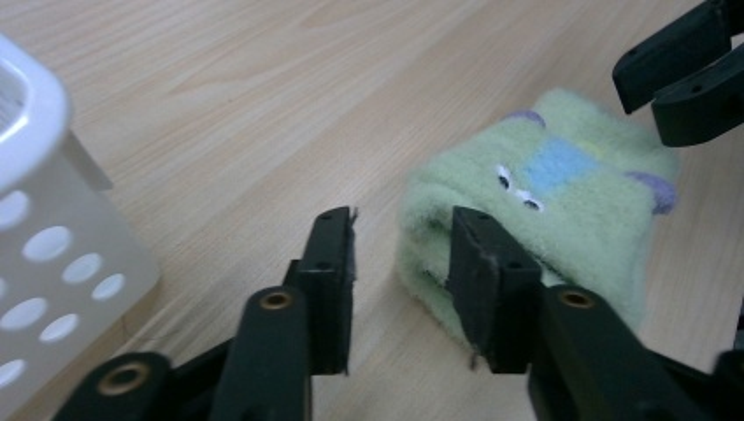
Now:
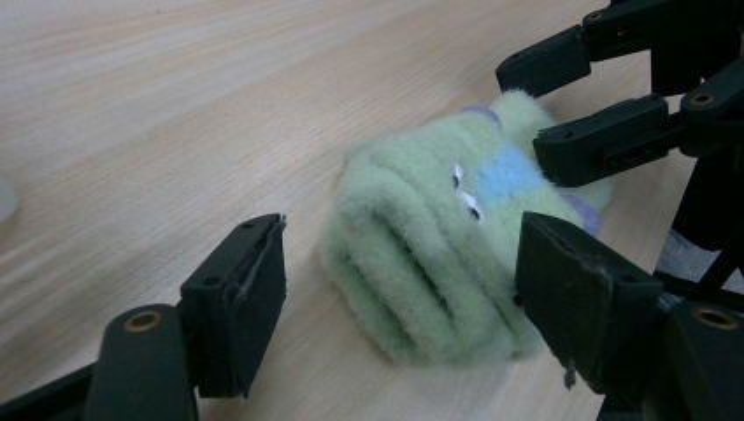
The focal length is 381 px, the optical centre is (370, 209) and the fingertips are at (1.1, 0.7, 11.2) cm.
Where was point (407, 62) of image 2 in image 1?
[444, 87]
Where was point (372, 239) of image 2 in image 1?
[436, 245]
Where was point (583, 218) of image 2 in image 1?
[651, 188]
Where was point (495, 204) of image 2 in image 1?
[553, 193]
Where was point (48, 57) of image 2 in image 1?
[159, 156]
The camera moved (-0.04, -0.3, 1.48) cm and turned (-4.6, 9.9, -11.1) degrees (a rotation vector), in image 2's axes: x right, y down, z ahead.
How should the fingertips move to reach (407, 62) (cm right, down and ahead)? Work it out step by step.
Same point in image 1: (444, 87)
Lens distortion: small
With the camera's turn undone = (444, 87) rotated by (4.6, -9.9, 11.1) degrees = (404, 66)
Disparity in y = 66 - 62 = 4 px, too small to triangulate
Depth ≈ 19.5 cm
Right of the camera = (x - centre x) × depth / focal length = (407 - 370) × 19.5 / 381 = 1.9 cm
Down from the camera = (y - centre y) × depth / focal length = (62 - 209) × 19.5 / 381 = -7.5 cm
From the fingertips = (right, down, depth) - fingertips = (1.9, -7.5, 19.5) - (1.1, 0.7, 11.2) = (0.8, -8.2, 8.3) cm
Would the fingertips close on that exact spot? no
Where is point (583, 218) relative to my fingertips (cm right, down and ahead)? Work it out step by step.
Same point in image 1: (651, 188)
Lens distortion: small
With the camera's turn undone = (651, 188) rotated by (4.6, -9.9, 11.1) degrees = (562, 204)
Disparity in x = 562 - 583 = -21 px
Pixels from centre = 562 - 370 = 192 px
Depth = (focal length × move right - pixels from centre × move ahead) / disparity = (381 × (-0.04) - 192 × 1.48) / (-21) = (-15.24 - 284.16) / (-21) = -299.4 / (-21) = 14.3 cm
Right of the camera = (x - centre x) × depth / focal length = (583 - 370) × 14.3 / 381 = 8.0 cm
Down from the camera = (y - centre y) × depth / focal length = (218 - 209) × 14.3 / 381 = 0.3 cm
From the fingertips = (right, down, depth) - fingertips = (8.0, 0.3, 14.3) - (1.1, 0.7, 11.2) = (6.9, -0.4, 3.1) cm
Would the fingertips close on that exact spot? no
